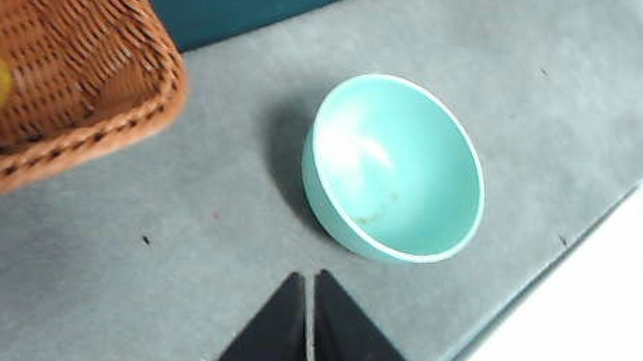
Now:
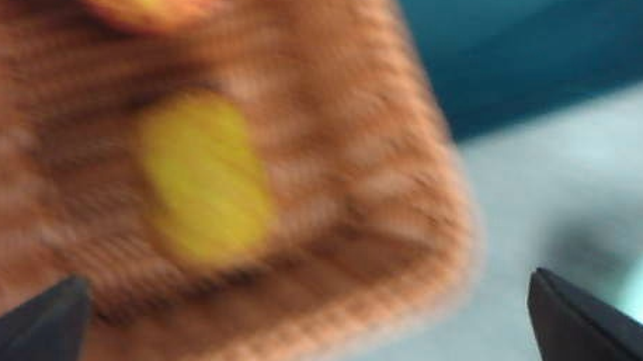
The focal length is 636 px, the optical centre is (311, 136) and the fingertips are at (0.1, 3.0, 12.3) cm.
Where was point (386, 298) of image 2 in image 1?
[122, 128]
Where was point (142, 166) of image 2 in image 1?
out of view
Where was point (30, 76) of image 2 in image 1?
out of view
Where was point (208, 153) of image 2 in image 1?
out of view
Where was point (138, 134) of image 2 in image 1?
out of view
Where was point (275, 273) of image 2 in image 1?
[26, 146]
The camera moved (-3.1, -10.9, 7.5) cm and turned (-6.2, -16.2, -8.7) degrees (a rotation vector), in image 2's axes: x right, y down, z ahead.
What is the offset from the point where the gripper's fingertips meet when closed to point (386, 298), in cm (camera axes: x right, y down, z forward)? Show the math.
In image 1: (122, 128)
Lens distortion: small
Without the rotation = (122, 128) rotated by (6.2, 16.2, 8.7) degrees = (314, 46)
Disparity in y = 46 − 298 = -252 px
Pixels from centre = 46 − 136 = -90 px
Depth = (focal length × move down − pixels from centre × move ahead) / disparity = (636 × (-10.9) − (-90) × 7.5) / (-252) = (-6932.4 − (-675)) / (-252) = -6257.4 / (-252) = 24.8 cm
Right of the camera = (x − centre x) × depth / focal length = (386 − 311) × 24.8 / 636 = 2.9 cm
Down from the camera = (y − centre y) × depth / focal length = (298 − 136) × 24.8 / 636 = 6.3 cm
Offset = (right, down, depth) − fingertips = (2.9, 6.3, 24.8) − (0.1, 3.0, 12.3) = (2.8, 3.3, 12.5) cm
Between the fingers? no
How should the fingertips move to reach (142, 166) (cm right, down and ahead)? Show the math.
In image 1: out of view, so can't triangulate
Estimated depth ≈ 24.8 cm
Right of the camera = (x − centre x) × depth / focal length = (142 − 311) × 24.8 / 636 = -6.6 cm
Down from the camera = (y − centre y) × depth / focal length = (166 − 136) × 24.8 / 636 = 1.2 cm
Offset = (right, down, depth) − fingertips = (-6.6, 1.2, 24.8) − (0.1, 3.0, 12.3) = (-6.7, -1.8, 12.5) cm
Between the fingers? no
